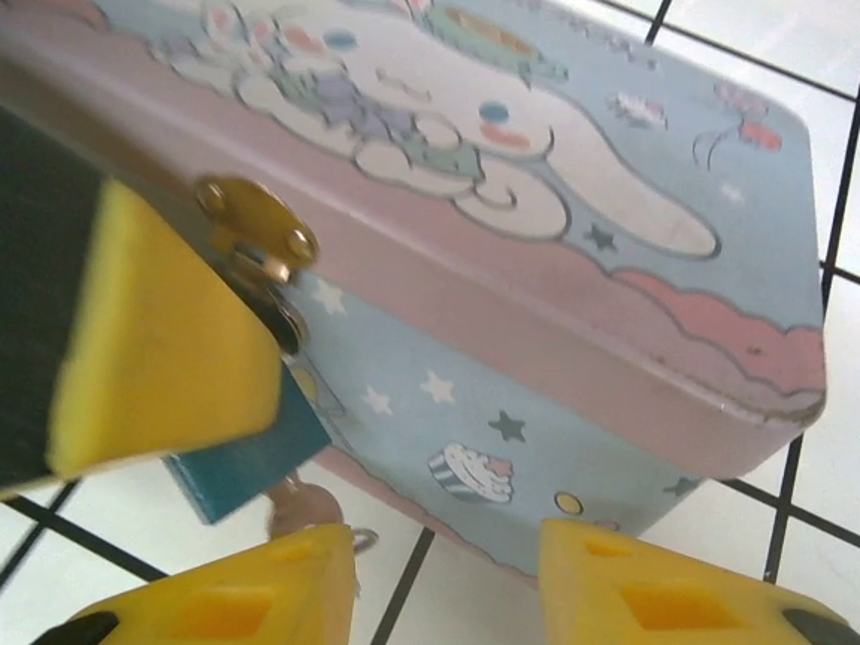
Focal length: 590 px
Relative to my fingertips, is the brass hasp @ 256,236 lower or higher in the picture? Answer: higher
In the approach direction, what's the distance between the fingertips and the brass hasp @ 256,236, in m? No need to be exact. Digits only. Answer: 0.02
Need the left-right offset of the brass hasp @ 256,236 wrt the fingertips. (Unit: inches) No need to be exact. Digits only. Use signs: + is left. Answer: +1
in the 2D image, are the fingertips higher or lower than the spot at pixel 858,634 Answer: higher
